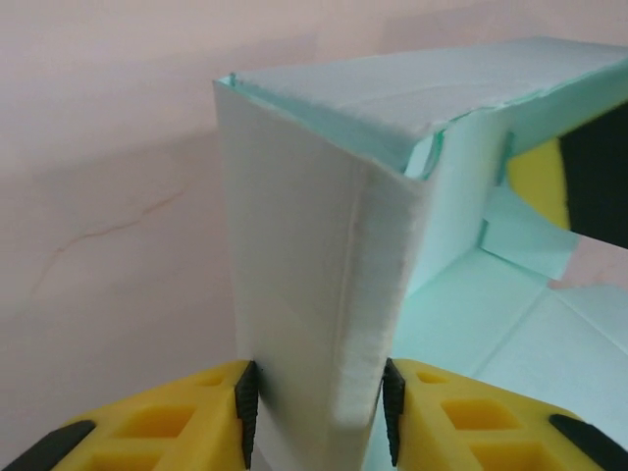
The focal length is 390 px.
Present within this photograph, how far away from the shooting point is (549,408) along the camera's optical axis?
0.066 m

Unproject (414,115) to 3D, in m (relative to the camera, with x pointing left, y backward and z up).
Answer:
(-0.016, -0.061, 0.019)

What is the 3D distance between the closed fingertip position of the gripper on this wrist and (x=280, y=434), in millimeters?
21

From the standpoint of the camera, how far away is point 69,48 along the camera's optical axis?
26.6 centimetres

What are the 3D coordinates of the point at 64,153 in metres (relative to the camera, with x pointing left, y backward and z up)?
(0.146, -0.223, 0.047)

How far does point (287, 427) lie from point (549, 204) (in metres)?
0.129

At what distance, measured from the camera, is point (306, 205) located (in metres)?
0.064

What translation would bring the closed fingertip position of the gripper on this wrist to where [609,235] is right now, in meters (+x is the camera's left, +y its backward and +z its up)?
(-0.104, -0.043, 0.035)

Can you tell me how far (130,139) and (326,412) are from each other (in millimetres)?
218

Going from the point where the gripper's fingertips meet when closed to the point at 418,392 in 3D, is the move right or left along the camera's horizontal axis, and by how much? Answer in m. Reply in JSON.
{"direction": "right", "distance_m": 0.018}

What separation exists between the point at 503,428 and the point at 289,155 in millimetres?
57

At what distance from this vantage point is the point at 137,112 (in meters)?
0.249

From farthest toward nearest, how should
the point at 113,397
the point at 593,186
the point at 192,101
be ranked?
the point at 192,101
the point at 113,397
the point at 593,186

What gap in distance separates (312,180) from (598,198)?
125 mm

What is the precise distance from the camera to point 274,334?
85mm

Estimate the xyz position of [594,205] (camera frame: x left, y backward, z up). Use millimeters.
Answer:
(-100, -137, 11)

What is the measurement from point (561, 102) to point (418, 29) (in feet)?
0.842

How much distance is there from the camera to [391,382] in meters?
0.084

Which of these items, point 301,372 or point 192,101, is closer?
point 301,372

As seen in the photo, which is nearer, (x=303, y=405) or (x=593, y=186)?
(x=303, y=405)

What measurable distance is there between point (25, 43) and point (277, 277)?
298 mm

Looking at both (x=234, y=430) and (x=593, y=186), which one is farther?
(x=593, y=186)

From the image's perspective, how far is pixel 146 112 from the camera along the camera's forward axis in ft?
0.821

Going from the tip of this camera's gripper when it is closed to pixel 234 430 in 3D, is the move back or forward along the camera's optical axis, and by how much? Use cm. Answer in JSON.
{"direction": "back", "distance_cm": 2.1}

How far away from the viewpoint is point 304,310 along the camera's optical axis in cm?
7.4

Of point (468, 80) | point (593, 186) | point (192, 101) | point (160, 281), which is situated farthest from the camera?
point (192, 101)

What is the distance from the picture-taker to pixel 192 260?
205mm
